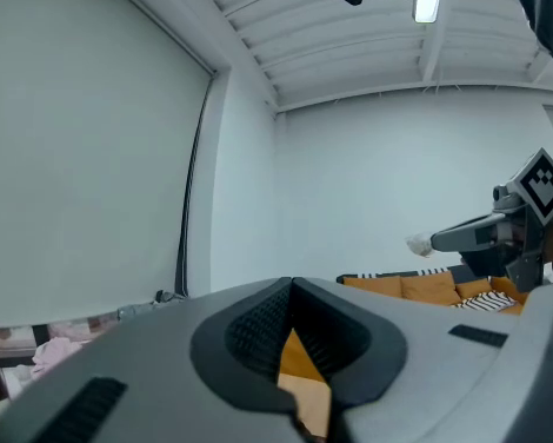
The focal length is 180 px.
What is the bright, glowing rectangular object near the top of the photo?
It is a ceiling light.
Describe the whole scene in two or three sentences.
A gripper with dark jaws fills the bottom of the view, looking up into a room with tall white walls and a white ribbed ceiling. Orange-brown cushions and a black-and-white striped item are on the right, near another robotic device with a patterned marker. A large pale panel covers much of the left side, with some pink fabric below it.
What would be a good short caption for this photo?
A robot gripper's view of a high white-walled room with soft furnishings along the edges.
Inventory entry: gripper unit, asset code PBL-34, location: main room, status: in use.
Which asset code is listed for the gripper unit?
The gripper unit's asset code is PBL-34.
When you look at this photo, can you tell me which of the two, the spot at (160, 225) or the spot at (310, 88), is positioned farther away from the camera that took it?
the spot at (310, 88)
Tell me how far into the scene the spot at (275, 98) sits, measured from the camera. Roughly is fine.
6 ft
